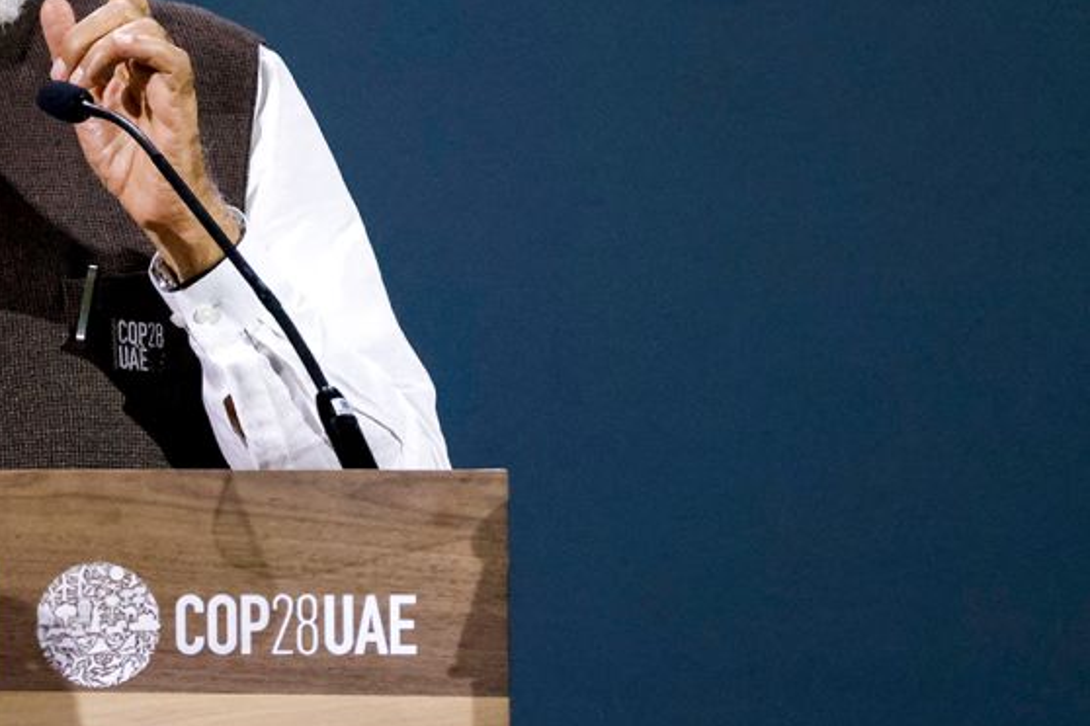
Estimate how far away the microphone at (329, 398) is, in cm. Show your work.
Edge pixels: (51, 79), (378, 467)
True span parallel to the image plane ≈ 27.3 cm
Apparent span = √((378 − 51)² + (467 − 79)²) = 507 px
Focal length ≈ 12730 px
Distance = focal length × true span ÷ apparent span = 12730 × 27.3 ÷ 507 = 685.5 cm
